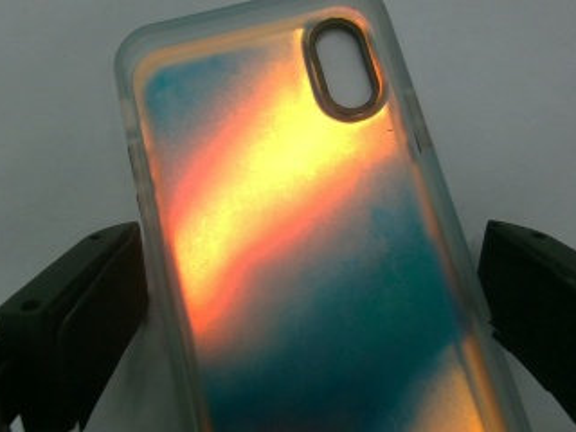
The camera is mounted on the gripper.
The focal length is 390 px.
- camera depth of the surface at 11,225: 10.4 cm
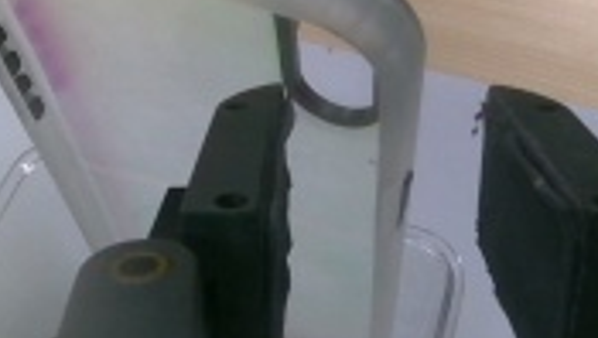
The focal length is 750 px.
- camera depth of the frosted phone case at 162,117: 12.7 cm
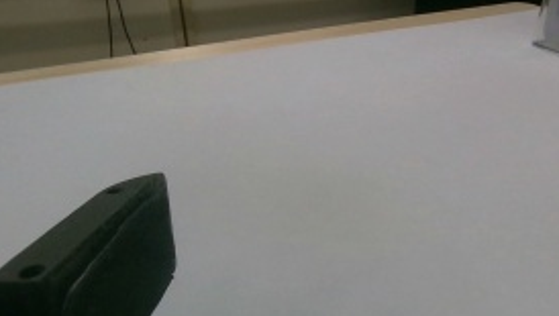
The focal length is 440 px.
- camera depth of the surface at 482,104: 32.9 cm
